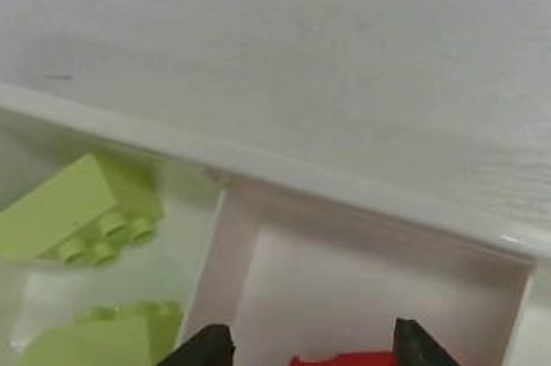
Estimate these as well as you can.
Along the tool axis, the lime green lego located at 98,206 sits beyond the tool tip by 58 mm.
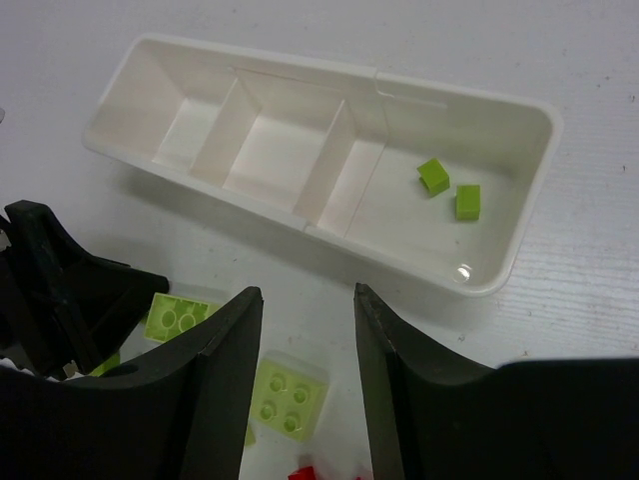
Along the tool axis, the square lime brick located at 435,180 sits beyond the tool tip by 98 mm.
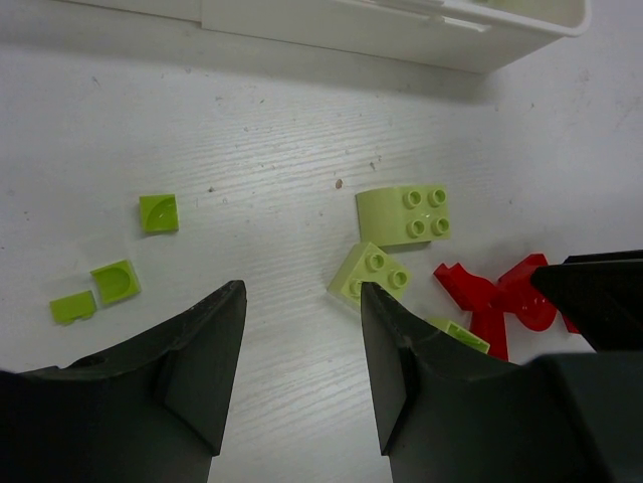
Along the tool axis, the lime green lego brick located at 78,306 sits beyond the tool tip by 7 mm.
